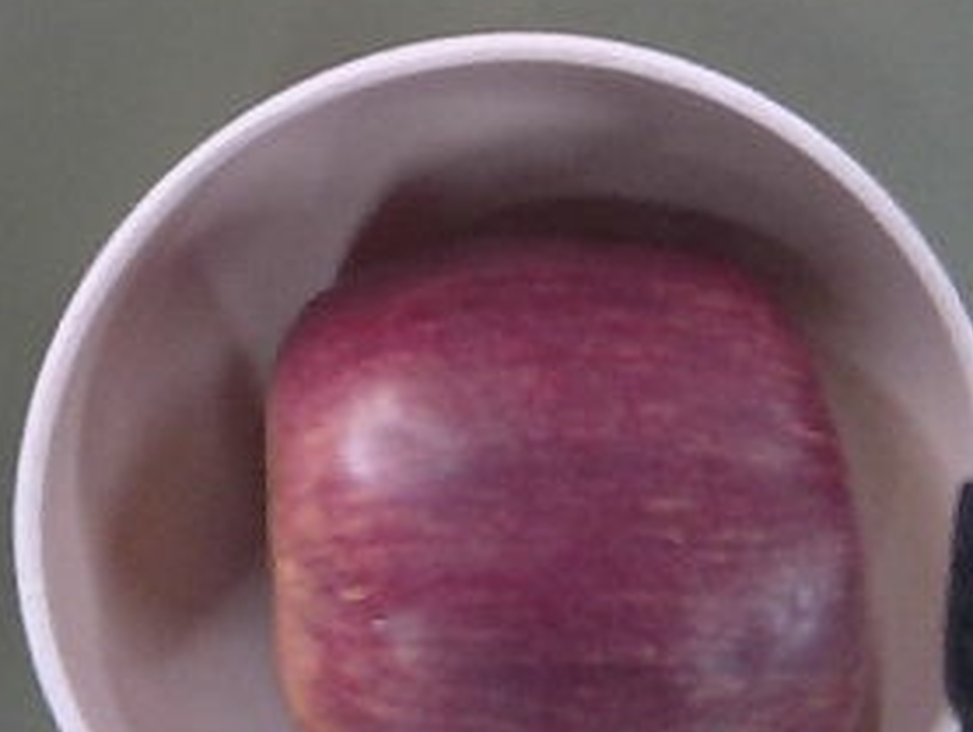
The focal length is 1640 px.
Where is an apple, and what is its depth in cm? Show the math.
Pixel: (565, 548)
Edge pixels: (270, 560), (854, 530)
Span in pixels = sqrt((854 - 270)^2 + (560 - 530)^2) = 585 px
Real span: about 6.7 cm
Depth = focal length * real span / span in pixels = 1640 * 6.7 / 585 = 18.8 cm
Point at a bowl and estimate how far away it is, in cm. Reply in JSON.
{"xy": [411, 145], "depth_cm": 22.1}
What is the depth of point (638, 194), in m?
0.220
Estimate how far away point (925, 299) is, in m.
0.192
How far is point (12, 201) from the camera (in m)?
0.243
